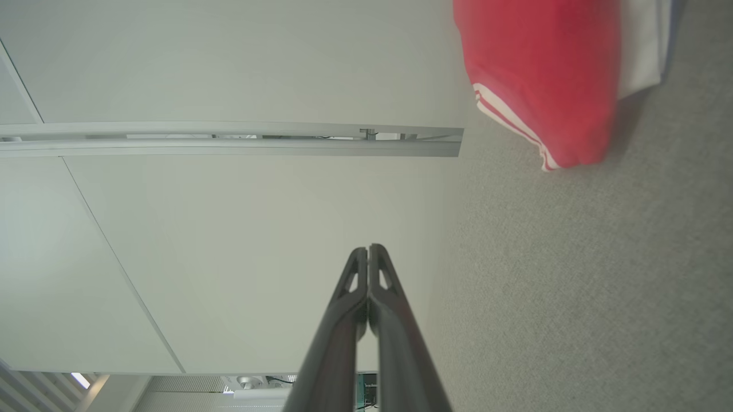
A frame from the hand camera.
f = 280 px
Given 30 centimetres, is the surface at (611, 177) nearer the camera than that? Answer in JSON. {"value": true}
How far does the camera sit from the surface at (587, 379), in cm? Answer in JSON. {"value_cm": 17.1}
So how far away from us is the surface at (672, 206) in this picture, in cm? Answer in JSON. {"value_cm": 12.2}
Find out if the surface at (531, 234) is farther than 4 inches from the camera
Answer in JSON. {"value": true}
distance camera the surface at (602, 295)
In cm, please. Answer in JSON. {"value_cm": 15.8}
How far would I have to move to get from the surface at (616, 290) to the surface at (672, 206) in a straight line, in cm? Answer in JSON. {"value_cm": 5.1}
